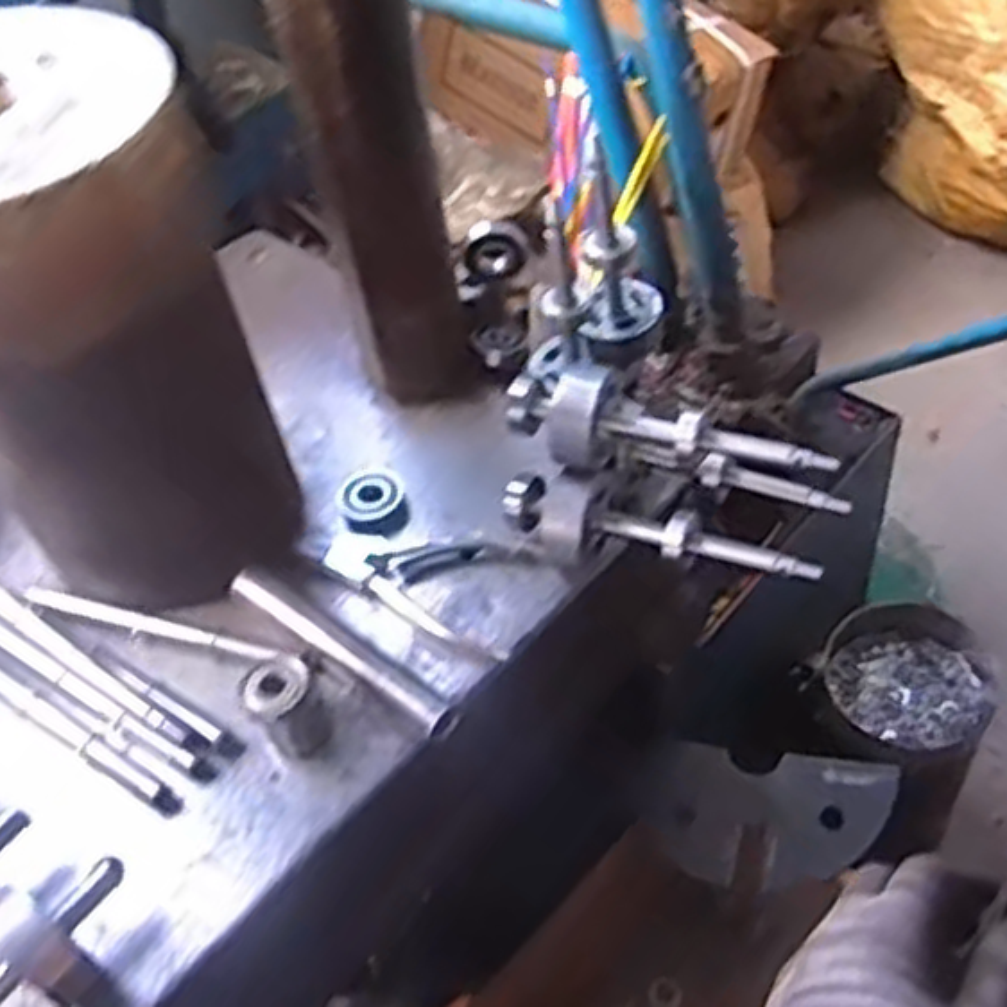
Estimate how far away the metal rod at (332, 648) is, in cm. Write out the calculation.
Edges: (240, 573), (450, 725)
True span ≈ 12.6 cm
Apparent span = sqrt((450 - 240)^2 + (725 - 573)^2) = 259 px
Focal length ≈ 1170 px
Depth = focal length * true span / apparent span = 1170 * 12.6 / 259 = 56.9 cm
